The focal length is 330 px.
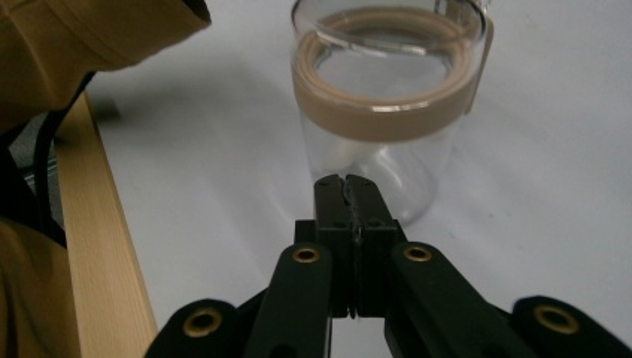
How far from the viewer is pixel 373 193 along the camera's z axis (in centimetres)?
9.4

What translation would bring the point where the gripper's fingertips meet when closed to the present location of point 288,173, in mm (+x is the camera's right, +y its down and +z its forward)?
(-27, -10, 107)

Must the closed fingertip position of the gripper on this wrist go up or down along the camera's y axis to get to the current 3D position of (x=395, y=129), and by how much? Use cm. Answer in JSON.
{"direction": "up", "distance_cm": 2.5}

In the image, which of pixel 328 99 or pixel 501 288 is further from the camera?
pixel 501 288

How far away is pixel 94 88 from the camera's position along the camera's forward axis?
300 mm

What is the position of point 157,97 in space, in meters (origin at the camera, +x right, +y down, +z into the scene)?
(-0.139, -0.071, 0.283)

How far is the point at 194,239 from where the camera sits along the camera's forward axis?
0.638 feet

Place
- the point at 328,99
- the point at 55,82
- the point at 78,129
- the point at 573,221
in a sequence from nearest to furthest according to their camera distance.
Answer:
the point at 328,99 < the point at 573,221 < the point at 55,82 < the point at 78,129

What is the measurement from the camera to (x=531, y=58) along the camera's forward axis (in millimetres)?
270

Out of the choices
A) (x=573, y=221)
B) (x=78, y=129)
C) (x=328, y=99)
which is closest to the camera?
(x=328, y=99)

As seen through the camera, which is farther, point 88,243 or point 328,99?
point 88,243

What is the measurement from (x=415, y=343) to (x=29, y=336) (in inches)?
9.09

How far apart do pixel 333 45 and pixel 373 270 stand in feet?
0.35

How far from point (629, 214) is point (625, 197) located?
12 millimetres

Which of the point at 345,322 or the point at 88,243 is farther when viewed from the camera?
the point at 88,243

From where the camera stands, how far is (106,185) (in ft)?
0.78

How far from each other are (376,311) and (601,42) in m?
0.34

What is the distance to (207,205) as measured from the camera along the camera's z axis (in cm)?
20.9

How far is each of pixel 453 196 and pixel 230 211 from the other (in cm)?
13.9

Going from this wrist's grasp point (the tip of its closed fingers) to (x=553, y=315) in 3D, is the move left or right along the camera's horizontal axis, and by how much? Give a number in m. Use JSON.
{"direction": "right", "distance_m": 0.032}

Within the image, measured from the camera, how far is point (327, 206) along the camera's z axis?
0.09 m

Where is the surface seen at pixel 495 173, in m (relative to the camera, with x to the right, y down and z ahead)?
(0.114, -0.003, 0.204)

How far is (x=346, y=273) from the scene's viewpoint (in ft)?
0.25

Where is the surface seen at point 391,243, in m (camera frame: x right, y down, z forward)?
(0.018, 0.015, 0.075)

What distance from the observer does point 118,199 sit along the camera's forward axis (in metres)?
0.22

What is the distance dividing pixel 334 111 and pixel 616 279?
0.17 metres

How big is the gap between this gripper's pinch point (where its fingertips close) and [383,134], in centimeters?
3.0
